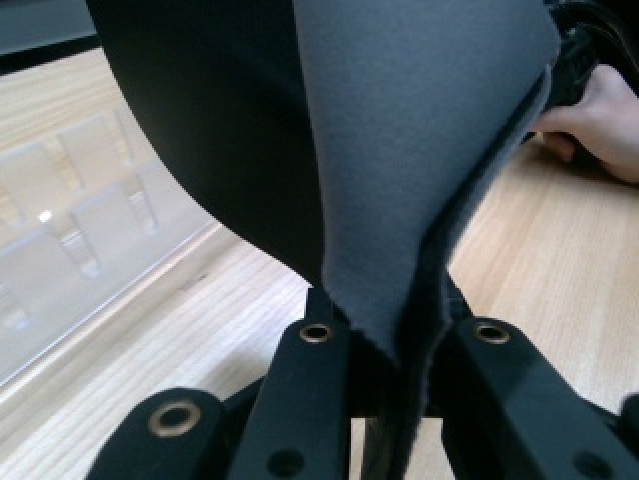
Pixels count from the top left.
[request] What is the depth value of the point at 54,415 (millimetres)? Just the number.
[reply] 201
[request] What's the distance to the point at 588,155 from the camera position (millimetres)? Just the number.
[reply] 373
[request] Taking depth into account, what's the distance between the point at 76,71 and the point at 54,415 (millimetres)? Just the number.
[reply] 387
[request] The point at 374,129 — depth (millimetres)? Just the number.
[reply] 68
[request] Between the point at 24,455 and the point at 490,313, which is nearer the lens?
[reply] point at 24,455
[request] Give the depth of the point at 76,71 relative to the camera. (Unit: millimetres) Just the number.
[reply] 459
